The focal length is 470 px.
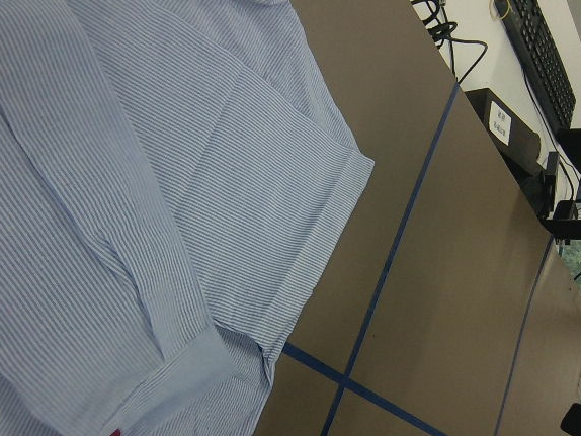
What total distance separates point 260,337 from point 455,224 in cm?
36.0

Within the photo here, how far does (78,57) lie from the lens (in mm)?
283

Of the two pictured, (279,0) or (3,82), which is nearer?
(3,82)

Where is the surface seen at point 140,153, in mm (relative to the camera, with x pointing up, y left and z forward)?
(43, 100, 312)

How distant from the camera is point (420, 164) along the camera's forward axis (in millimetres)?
560

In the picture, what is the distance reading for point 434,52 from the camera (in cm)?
57.5

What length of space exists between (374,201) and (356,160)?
5.8cm

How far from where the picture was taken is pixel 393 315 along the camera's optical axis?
0.531 metres

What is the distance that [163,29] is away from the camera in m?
0.322

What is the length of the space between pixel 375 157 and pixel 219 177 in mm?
204

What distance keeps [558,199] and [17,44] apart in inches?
48.53

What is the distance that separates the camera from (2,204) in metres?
0.256

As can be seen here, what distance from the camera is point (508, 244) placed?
2.432 feet

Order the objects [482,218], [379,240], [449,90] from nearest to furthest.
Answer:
[379,240] < [449,90] < [482,218]

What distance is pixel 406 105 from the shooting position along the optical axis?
536 mm

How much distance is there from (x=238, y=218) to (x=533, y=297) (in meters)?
0.662

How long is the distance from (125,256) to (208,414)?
0.145m

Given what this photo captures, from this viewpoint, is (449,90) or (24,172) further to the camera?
(449,90)

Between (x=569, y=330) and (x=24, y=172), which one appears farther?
(x=569, y=330)

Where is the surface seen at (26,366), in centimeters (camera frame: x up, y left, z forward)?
(-8.5, 15.0, 26.3)

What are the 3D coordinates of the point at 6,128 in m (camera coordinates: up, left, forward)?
(0.049, 0.157, 0.257)

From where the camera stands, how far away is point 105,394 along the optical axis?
292 millimetres

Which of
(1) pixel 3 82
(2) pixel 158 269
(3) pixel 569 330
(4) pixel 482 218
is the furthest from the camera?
(3) pixel 569 330
